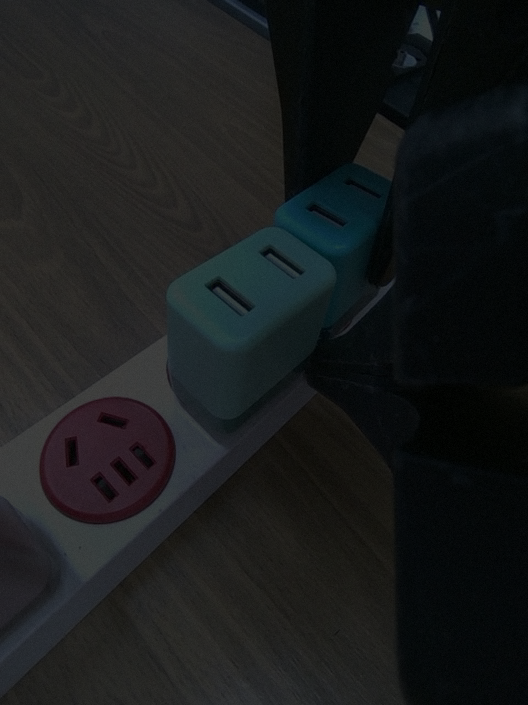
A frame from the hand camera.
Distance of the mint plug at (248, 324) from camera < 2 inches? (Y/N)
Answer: N
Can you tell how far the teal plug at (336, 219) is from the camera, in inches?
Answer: 4.6 inches
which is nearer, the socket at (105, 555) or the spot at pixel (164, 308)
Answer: The socket at (105, 555)
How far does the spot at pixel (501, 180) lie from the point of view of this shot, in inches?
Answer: 1.2 inches
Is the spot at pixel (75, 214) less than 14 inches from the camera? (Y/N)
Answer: Y
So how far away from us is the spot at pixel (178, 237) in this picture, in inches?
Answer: 8.5 inches
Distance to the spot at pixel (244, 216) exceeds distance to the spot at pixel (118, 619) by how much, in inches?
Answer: 4.2 inches
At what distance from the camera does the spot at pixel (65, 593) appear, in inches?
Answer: 4.0 inches
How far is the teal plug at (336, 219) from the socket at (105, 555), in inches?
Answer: 4.1 inches
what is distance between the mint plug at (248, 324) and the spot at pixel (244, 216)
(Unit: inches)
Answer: 6.0 inches
